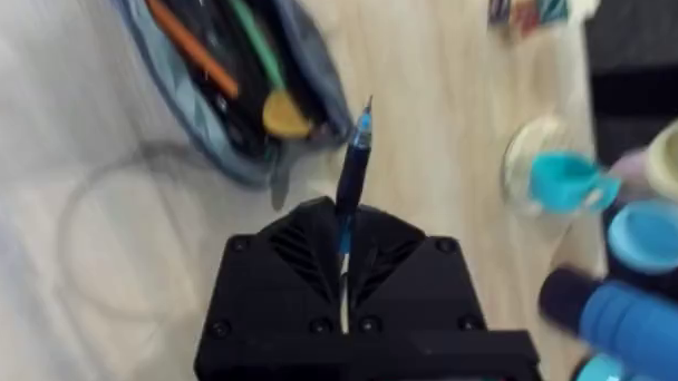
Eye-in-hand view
The spot at 209,299: less than 80 cm from camera? Return a boolean.
Answer: true
What is the depth value of the spot at 439,195? Measure in cm. Digits only.
Answer: 40.8
The spot at 572,28 and the spot at 225,159: distance? Measure in cm. Digits only.
Answer: 39.2
What's the distance to the spot at 225,159 from the camera position? Measure in cm. Digits only.
Answer: 25.5
Depth to the spot at 669,310, please. Measure in cm. Digits only.
Answer: 38.5
What's the depth of the spot at 572,28 in this frame? Measure in cm. Digits only.
Answer: 42.7
Checking: how far is the spot at 381,114 from my camera right now? Measure in cm. Digits only.
Answer: 36.9
Depth to the spot at 404,218, please. Measure in cm. Digits only.
Answer: 39.8
